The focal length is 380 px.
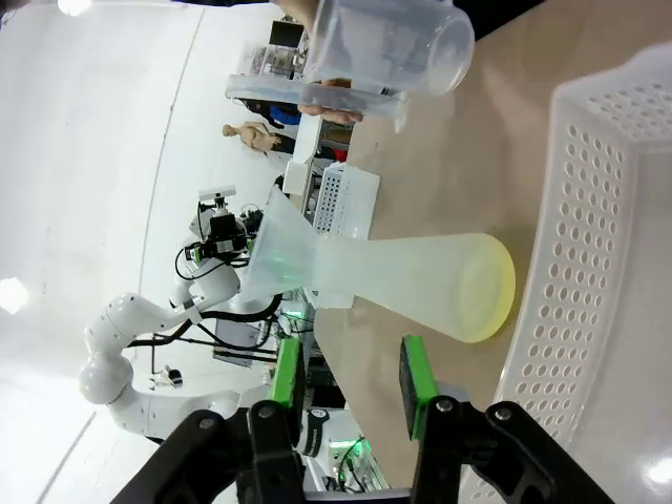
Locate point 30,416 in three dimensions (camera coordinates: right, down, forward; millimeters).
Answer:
(-3065, 1577, 2658)

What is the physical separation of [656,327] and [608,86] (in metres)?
0.14

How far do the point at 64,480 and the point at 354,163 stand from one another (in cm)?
342.4

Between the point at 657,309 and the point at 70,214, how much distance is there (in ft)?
16.07

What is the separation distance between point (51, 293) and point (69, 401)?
141.2cm

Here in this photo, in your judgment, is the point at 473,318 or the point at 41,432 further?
the point at 41,432

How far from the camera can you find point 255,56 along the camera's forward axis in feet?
12.86

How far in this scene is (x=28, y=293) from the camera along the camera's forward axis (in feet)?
11.98

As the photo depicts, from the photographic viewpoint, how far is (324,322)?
94.4 centimetres

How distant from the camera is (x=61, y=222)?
3678mm

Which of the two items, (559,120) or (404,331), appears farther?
(404,331)

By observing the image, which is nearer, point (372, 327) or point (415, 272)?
point (415, 272)

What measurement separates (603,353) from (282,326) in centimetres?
194.5

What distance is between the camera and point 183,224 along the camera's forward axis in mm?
4181

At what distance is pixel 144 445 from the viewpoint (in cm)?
317.0

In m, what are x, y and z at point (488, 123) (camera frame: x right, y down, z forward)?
(0.169, -0.151, 0.386)

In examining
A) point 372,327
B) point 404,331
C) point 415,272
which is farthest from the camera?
point 372,327

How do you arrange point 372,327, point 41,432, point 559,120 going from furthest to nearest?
point 41,432, point 372,327, point 559,120

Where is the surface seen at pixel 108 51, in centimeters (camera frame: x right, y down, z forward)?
(-268.6, -241.8, 341.7)

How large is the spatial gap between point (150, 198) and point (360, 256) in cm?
430.6

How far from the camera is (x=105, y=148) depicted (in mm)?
3676

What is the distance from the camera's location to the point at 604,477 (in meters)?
0.17

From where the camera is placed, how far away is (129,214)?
392.3 centimetres
